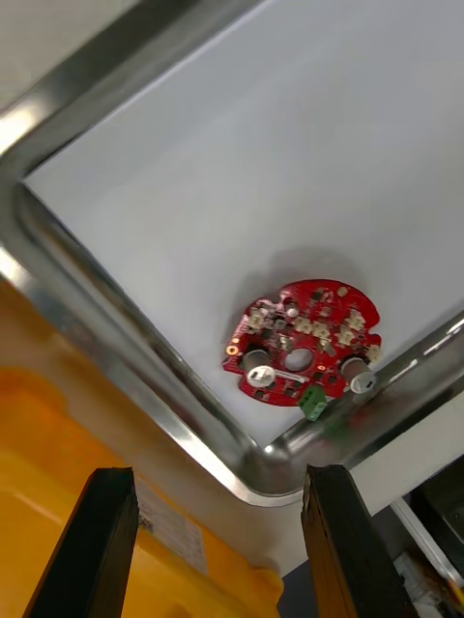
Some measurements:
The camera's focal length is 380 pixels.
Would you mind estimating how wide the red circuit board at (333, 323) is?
About 8.5cm, judging by the image.

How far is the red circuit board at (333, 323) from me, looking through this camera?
The red circuit board at (333, 323) sits about 21.6cm away.

